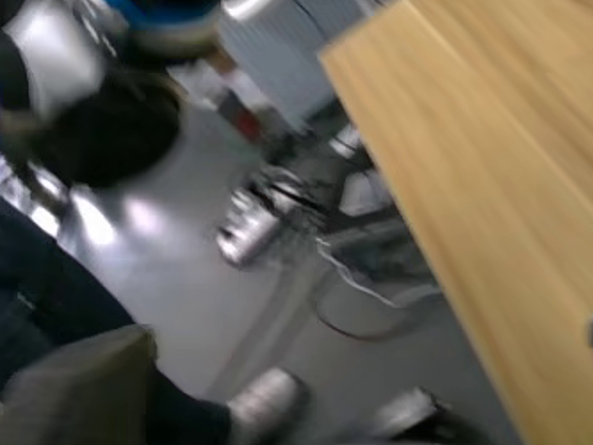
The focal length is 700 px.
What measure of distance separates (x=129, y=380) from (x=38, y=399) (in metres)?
0.019

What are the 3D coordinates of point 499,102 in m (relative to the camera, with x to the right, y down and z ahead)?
(0.116, -0.068, 0.399)

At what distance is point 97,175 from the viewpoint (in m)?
0.355

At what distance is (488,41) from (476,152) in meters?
0.097

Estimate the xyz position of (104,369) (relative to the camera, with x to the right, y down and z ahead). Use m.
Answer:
(-0.024, 0.018, 0.086)

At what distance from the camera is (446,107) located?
425 millimetres

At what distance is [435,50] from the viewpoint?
47.1cm

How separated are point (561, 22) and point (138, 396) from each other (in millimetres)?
388

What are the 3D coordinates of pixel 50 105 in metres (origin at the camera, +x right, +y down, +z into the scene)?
(-0.113, -0.054, 0.328)

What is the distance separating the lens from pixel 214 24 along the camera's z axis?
13.45 inches

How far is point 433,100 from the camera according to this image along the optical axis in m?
0.437

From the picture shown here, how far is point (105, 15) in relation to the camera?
317 millimetres

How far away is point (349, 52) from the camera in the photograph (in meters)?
0.532

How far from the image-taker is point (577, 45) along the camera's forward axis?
39.3 centimetres

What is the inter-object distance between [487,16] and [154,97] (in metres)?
0.233

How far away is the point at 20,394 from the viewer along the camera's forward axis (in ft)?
0.257
